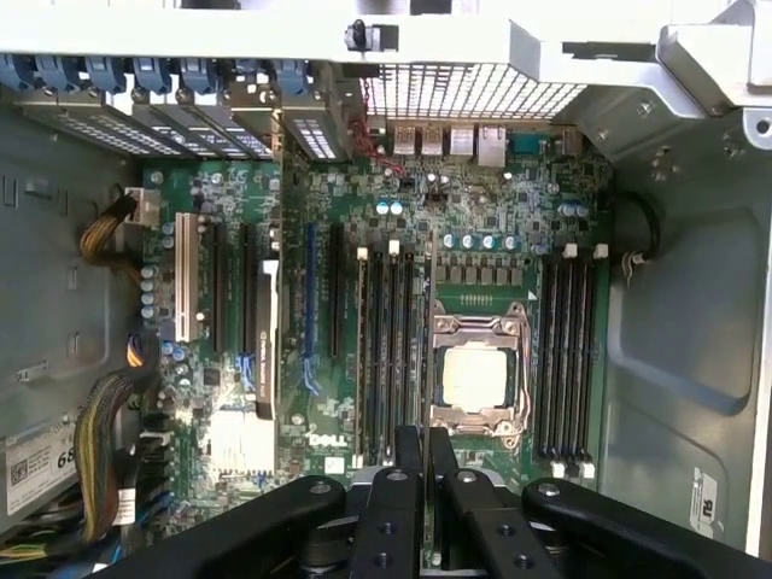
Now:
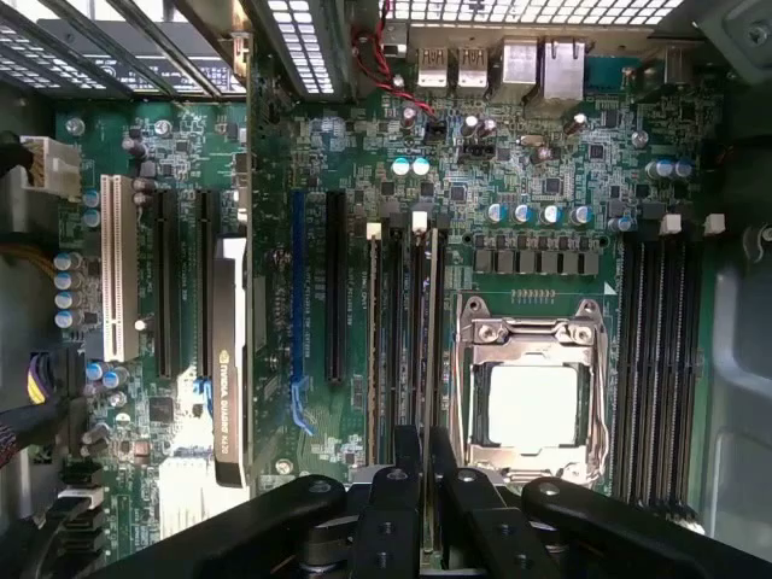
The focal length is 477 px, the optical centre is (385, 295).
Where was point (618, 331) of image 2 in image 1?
[538, 326]
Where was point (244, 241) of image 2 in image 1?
[277, 262]
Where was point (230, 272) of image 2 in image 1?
[268, 282]
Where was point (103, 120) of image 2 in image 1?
[175, 172]
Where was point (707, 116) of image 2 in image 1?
[602, 172]
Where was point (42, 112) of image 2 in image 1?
[134, 167]
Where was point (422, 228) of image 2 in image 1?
[396, 252]
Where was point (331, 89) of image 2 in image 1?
[333, 156]
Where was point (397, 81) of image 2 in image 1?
[380, 149]
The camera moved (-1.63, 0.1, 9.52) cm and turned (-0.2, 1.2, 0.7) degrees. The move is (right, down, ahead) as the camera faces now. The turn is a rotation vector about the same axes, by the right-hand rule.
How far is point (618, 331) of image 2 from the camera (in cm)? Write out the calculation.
In image 1: (538, 326)
Lens distortion: small
Corrected for the turn = (538, 326) rotated by (0.2, -1.2, -0.7) degrees = (527, 322)
Parallax in x = 527 - 618 = -91 px
Pixels from centre = 527 - 385 = 142 px
Depth = (focal length * move right - pixels from centre * move ahead) / parallax = (477 * (-1.63) - 142 * 9.52) / (-91) = (-777.51 - 1351.84) / (-91) = -2129.35 / (-91) = 23.4 cm
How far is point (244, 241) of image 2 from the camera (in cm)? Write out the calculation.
In image 1: (277, 262)
Lens distortion: small
Corrected for the turn = (277, 262) rotated by (0.2, -1.2, -0.7) degrees = (266, 262)
Parallax in x = 266 - 244 = 22 px
Pixels from centre = 266 - 385 = -119 px
Depth = (focal length * move right - pixels from centre * move ahead) / parallax = (477 * (-1.63) - (-119) * 9.52) / 22 = (-777.51 - (-1132.88)) / 22 = 355.37 / 22 = 16.2 cm
